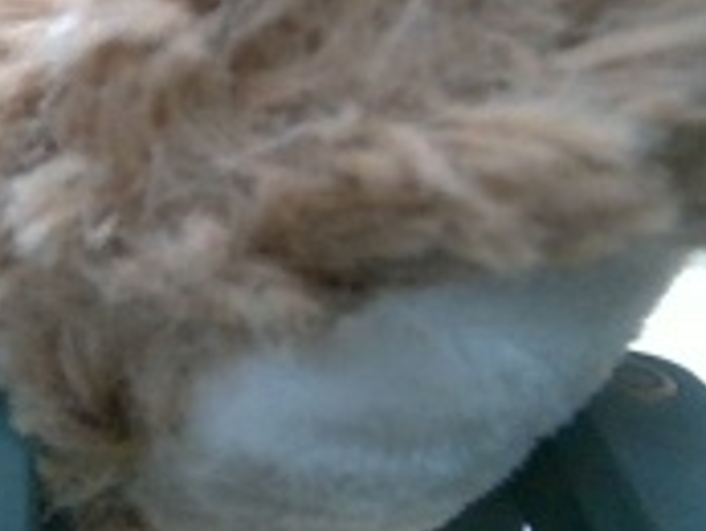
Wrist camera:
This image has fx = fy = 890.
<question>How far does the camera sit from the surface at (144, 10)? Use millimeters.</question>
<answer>about 62 mm</answer>
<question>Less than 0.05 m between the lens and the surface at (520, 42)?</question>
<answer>no</answer>
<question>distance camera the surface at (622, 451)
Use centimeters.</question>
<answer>about 7.1 cm</answer>
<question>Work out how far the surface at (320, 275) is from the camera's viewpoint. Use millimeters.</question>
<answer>about 63 mm</answer>
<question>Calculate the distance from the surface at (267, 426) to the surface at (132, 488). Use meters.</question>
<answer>about 0.016 m</answer>
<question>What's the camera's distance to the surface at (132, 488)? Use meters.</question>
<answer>about 0.074 m</answer>
